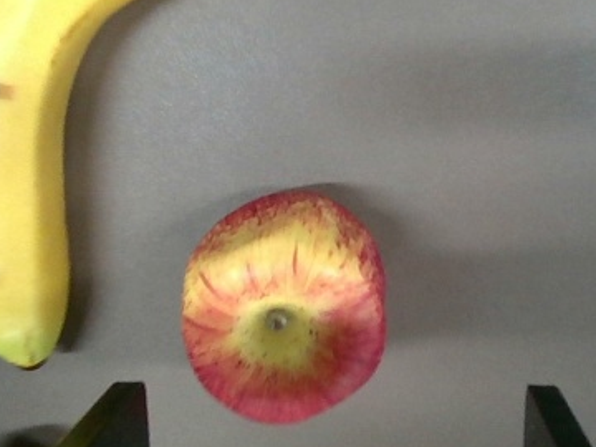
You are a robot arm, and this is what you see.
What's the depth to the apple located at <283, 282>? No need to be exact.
0.19 m
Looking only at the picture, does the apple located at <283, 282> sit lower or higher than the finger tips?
Higher
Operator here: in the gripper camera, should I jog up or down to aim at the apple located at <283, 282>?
Up
